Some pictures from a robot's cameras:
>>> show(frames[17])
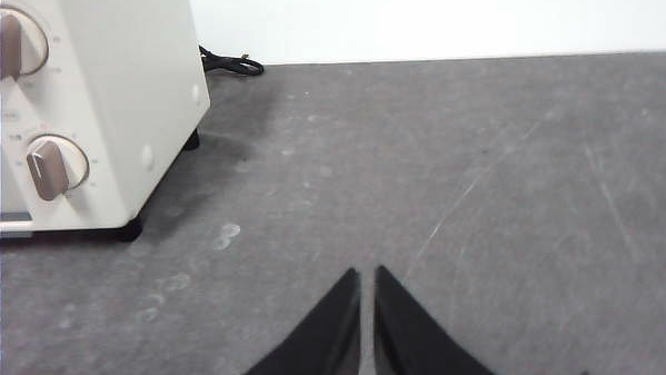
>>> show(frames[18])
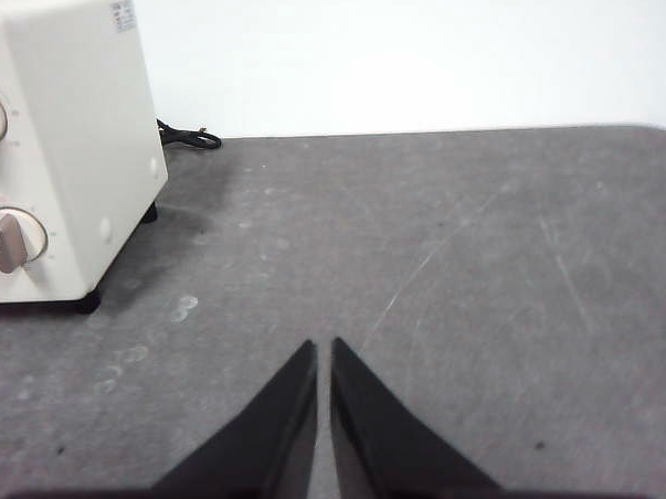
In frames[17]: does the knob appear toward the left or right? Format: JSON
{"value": "left"}

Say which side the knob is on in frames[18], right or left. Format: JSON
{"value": "left"}

